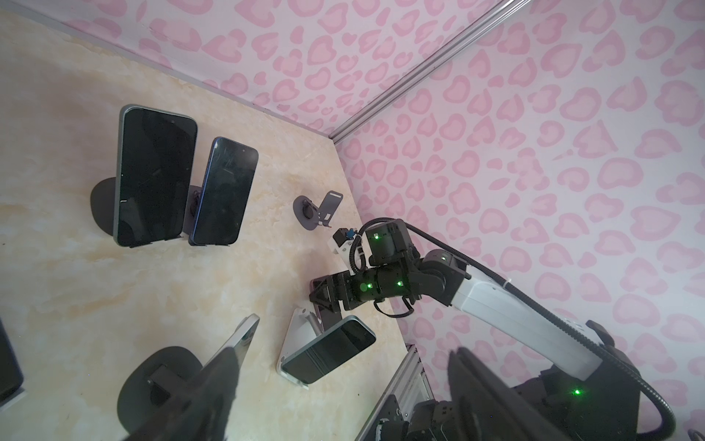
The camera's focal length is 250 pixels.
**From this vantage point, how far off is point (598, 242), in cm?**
57.9 cm from the camera.

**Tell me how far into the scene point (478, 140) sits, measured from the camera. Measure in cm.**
Looks like 69.7 cm.

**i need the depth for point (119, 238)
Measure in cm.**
I'd estimate 26.8 cm.

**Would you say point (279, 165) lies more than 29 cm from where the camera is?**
yes

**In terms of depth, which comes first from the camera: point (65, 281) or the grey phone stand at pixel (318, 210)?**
Point (65, 281), it seems.

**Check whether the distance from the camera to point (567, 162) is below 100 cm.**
yes

